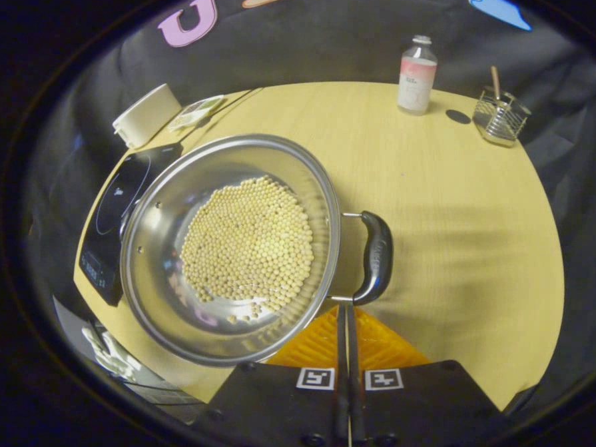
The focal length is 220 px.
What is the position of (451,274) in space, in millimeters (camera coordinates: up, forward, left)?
(-64, 178, -161)

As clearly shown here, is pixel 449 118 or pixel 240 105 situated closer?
pixel 449 118

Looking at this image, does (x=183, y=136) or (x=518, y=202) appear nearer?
(x=518, y=202)

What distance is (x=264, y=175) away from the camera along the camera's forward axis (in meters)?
0.270

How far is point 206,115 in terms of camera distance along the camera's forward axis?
0.477 meters

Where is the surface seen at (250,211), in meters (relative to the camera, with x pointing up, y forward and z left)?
(0.017, 0.264, 0.061)

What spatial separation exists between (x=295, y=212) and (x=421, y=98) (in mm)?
325

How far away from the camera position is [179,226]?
28.1 cm

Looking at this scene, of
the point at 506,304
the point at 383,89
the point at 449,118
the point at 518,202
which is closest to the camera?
the point at 506,304

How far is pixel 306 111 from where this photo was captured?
1.247 feet

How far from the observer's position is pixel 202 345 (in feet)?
0.563

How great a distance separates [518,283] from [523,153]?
314mm

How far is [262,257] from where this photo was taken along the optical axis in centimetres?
23.5

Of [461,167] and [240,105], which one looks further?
[240,105]

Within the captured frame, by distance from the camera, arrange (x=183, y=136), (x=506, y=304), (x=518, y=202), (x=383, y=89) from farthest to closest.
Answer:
(x=183, y=136) > (x=383, y=89) > (x=518, y=202) > (x=506, y=304)

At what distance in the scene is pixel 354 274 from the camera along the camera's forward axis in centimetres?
20.7

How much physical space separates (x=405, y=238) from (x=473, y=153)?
0.743ft

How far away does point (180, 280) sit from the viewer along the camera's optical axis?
0.247 m

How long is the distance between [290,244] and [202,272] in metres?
0.124

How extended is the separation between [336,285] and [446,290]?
0.119 meters

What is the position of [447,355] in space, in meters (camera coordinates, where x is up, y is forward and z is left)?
(-0.158, 0.137, -0.141)

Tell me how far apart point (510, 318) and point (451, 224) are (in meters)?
0.159

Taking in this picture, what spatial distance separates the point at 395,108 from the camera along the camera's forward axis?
33.5cm
